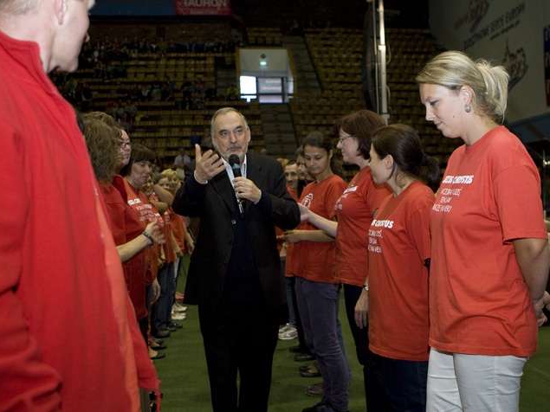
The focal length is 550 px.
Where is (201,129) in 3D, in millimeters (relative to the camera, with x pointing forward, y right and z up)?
(15164, -2046, 2132)

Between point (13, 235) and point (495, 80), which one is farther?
point (495, 80)

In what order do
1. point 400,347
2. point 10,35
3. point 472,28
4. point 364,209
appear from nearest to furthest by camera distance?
point 10,35
point 400,347
point 364,209
point 472,28

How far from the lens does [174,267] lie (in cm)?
565

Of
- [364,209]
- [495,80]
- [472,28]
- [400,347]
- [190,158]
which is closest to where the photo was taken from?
[495,80]

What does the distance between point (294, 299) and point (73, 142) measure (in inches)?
154

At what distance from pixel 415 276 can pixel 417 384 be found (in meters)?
0.42

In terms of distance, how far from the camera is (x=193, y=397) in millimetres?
3563

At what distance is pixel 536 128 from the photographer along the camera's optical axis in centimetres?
1287

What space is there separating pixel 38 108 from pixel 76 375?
0.45 metres

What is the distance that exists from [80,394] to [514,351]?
1.25 metres

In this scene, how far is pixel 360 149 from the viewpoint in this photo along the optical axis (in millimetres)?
2824

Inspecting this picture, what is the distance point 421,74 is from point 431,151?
43.5 ft

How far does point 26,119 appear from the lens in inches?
34.6

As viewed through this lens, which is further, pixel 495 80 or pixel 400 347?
pixel 400 347

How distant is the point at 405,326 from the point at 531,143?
8239 millimetres

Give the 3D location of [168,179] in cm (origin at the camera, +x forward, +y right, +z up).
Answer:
(624, -122, 30)

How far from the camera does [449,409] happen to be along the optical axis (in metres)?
1.85

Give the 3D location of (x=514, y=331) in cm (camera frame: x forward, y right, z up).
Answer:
(162, 71, -37)

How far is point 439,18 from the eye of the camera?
63.3ft

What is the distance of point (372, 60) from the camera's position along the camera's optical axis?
6.83m

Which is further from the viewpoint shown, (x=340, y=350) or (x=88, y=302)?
(x=340, y=350)

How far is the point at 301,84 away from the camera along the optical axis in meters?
17.7
